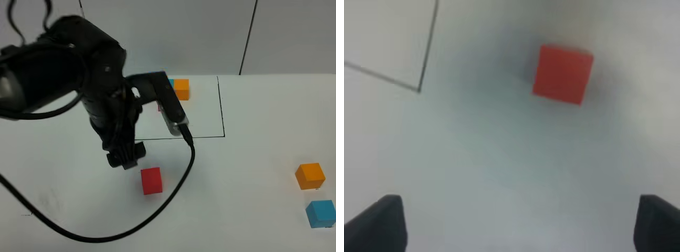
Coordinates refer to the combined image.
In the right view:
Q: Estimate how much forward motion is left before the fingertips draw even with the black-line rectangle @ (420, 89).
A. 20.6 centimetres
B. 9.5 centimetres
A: A
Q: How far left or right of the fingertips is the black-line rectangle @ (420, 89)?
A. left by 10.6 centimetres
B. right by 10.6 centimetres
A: A
